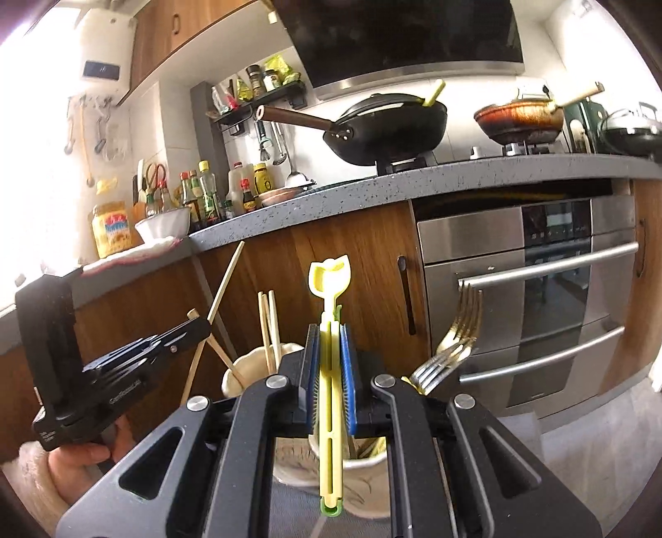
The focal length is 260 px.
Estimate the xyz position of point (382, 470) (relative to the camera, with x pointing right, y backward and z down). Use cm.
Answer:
(3.7, -13.2, 13.6)

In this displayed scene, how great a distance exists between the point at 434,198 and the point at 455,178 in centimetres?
7.4

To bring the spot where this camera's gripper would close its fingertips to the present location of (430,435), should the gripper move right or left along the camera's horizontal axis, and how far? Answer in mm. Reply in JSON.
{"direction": "right", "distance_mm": 26}

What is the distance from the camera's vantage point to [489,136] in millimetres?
598

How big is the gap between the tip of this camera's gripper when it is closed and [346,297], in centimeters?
34.7

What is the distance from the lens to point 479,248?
1.255 feet

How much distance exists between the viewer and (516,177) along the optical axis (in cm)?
30.3

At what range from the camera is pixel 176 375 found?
0.421m

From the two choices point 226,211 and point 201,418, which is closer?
point 201,418

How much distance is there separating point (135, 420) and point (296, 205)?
48.8cm

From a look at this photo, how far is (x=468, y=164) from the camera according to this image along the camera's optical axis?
322 mm

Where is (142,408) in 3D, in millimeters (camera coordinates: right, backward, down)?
(-337, -321, 251)

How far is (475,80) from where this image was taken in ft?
2.201

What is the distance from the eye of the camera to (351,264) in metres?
0.451

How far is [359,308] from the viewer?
475mm

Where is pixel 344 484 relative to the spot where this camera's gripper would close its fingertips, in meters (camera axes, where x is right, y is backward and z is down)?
(0.011, -0.005, 0.115)

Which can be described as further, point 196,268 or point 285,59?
point 285,59

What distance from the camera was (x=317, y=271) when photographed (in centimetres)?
15.6

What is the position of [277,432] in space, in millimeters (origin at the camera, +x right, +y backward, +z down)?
(-16, -66, 50)

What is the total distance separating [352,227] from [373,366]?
0.355 meters

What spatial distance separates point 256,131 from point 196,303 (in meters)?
0.749

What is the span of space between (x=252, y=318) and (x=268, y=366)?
0.340m

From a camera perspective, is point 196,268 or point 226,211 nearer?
point 196,268

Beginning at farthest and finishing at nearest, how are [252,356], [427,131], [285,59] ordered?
[285,59] > [427,131] > [252,356]

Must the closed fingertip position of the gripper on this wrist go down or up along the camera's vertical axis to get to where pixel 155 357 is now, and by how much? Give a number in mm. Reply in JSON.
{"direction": "down", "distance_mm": 20}

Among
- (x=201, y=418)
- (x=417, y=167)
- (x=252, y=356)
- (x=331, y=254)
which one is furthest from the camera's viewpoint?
(x=417, y=167)

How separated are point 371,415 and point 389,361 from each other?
46.4 centimetres
